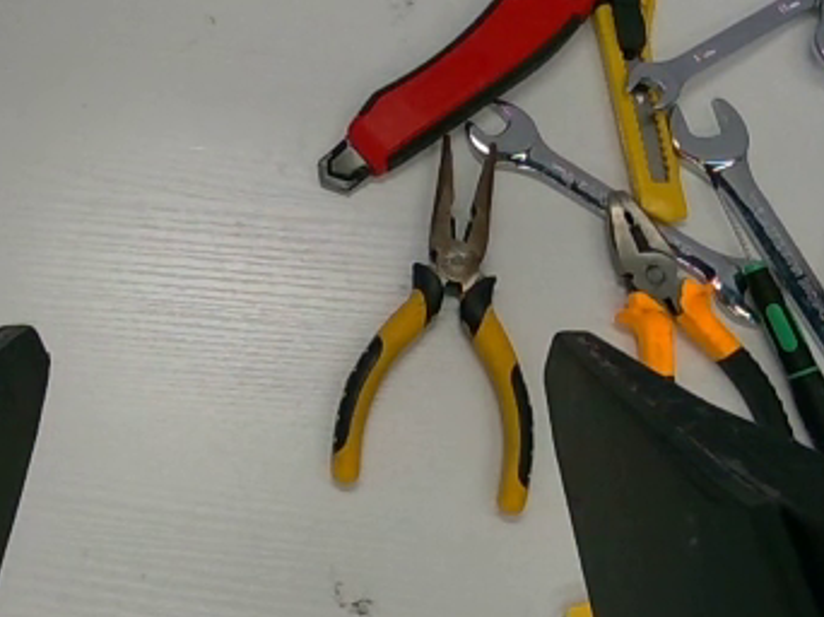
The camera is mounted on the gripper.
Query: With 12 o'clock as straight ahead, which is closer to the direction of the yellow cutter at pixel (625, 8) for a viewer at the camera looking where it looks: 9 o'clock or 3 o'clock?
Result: 3 o'clock
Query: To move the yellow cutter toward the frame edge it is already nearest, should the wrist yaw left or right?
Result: left
